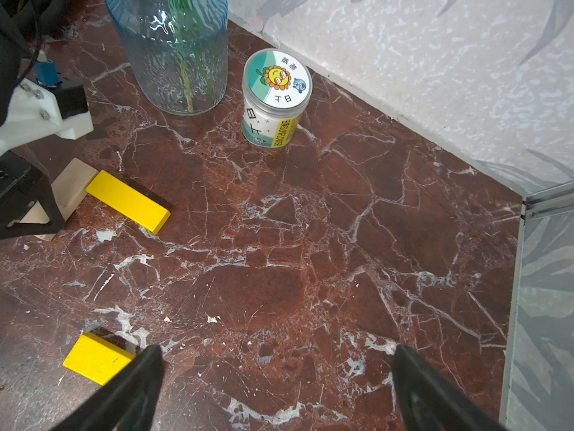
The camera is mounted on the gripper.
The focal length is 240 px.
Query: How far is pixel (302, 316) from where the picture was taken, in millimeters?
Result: 312 mm, roughly.
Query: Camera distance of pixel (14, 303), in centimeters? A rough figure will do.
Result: I'd say 24 cm.
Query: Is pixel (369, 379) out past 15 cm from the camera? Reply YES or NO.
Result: YES
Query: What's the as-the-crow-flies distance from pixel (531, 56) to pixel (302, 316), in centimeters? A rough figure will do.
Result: Somewhere around 43 cm.
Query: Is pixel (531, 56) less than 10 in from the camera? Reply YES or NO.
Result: NO
